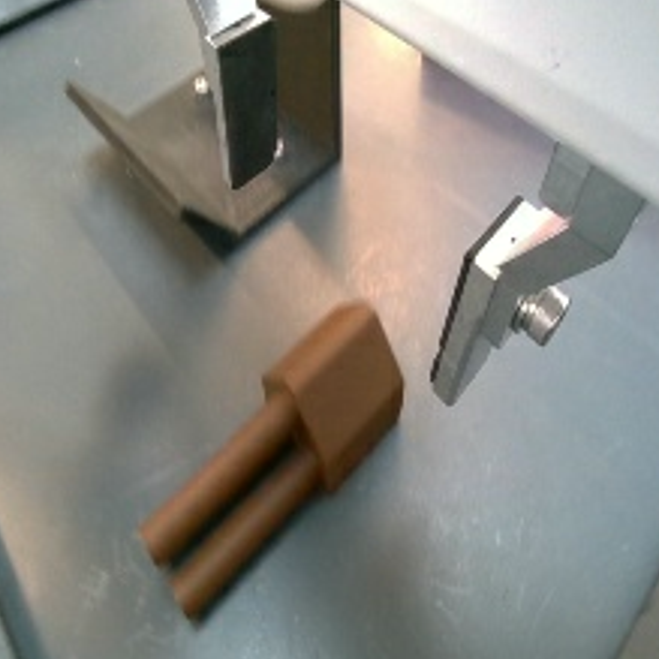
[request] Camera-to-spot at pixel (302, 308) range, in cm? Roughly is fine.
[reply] 23 cm
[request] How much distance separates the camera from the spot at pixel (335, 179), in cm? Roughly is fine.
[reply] 28 cm
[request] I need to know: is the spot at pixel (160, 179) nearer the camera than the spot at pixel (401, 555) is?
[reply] No
